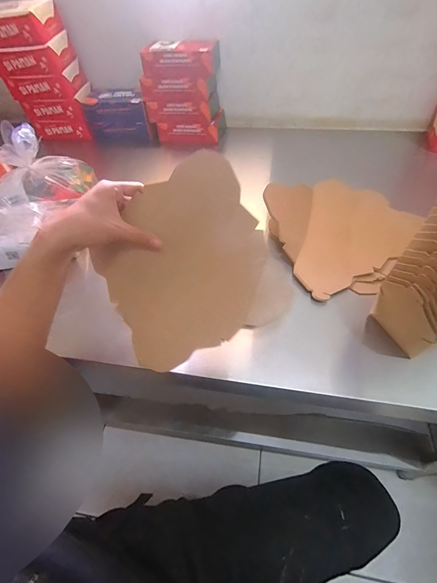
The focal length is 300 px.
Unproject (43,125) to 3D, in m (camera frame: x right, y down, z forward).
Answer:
(-0.518, -0.494, 0.883)

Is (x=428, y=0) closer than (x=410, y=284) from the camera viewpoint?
No

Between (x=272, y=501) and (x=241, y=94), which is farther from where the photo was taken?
(x=241, y=94)

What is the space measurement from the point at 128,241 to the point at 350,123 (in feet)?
2.600

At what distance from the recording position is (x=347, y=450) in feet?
3.053

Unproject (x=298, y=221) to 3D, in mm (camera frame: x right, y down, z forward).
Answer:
(155, -136, 577)

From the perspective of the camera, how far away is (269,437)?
0.993 meters

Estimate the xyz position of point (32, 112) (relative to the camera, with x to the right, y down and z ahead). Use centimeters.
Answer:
(-53.6, -51.5, 85.6)

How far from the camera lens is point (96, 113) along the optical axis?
0.838 m

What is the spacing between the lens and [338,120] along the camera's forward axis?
85.1 centimetres

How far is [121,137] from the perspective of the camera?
89.7 cm

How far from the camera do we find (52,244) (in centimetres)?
35.7

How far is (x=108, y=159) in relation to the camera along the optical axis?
38.02 inches

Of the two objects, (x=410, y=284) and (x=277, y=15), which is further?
(x=277, y=15)

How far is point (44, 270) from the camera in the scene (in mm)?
368

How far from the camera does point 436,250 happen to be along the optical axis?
1.044 feet

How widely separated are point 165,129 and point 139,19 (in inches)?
9.85

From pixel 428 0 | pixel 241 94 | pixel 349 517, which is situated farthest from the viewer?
pixel 241 94

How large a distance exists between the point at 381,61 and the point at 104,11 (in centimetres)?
70.6

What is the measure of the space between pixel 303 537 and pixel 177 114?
95.5 centimetres

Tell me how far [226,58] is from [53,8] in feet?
1.384

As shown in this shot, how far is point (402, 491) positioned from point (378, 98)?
1.218 meters

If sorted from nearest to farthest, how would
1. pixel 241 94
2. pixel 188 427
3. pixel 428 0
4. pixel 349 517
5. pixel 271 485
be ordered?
pixel 349 517 < pixel 271 485 < pixel 428 0 < pixel 241 94 < pixel 188 427
